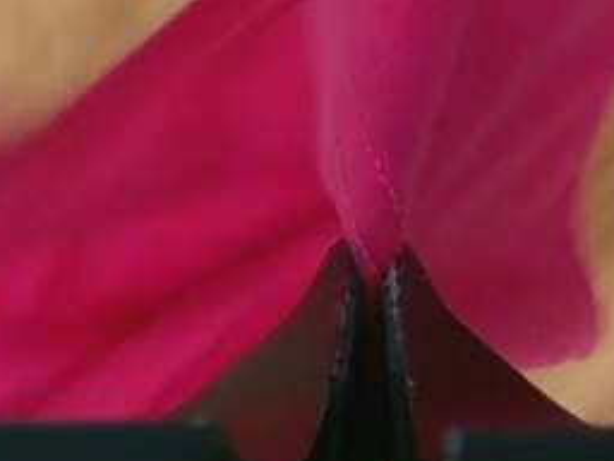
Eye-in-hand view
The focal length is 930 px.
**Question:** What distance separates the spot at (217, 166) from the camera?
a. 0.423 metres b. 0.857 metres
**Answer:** a

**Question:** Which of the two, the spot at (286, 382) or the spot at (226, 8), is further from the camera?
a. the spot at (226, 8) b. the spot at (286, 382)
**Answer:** a

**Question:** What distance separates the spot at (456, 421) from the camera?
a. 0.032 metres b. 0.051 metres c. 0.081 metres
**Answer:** c

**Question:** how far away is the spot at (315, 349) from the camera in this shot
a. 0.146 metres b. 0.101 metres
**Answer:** b

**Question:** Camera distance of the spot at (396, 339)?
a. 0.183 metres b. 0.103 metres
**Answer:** b

